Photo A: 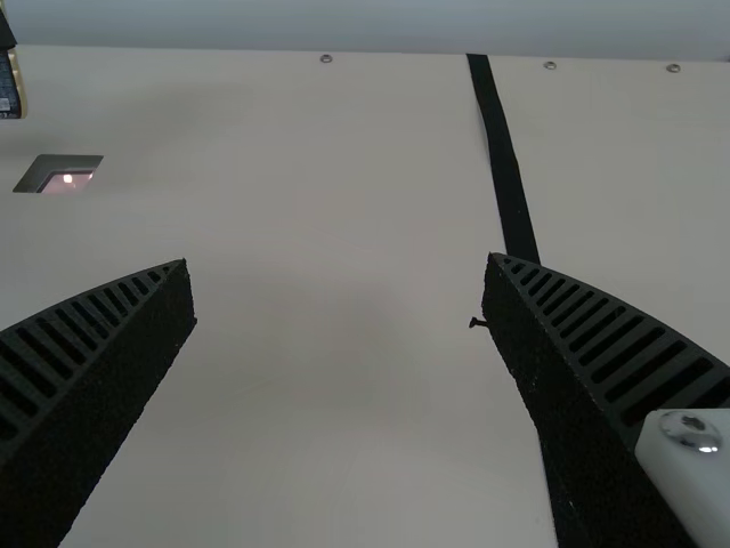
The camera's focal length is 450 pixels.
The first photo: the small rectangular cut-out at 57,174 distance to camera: 16 inches.
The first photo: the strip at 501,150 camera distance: 16 inches.
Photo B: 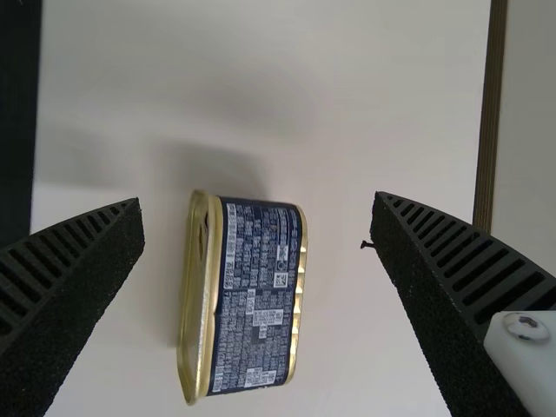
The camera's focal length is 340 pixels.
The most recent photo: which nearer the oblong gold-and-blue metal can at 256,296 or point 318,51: The oblong gold-and-blue metal can at 256,296.
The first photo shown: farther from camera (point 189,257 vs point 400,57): Point 400,57.
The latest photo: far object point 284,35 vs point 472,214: Point 472,214.
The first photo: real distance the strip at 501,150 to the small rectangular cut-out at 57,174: 16 inches.
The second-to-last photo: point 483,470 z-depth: 10 inches.
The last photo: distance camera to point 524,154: 11 inches.
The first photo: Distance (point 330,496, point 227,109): 15 inches.
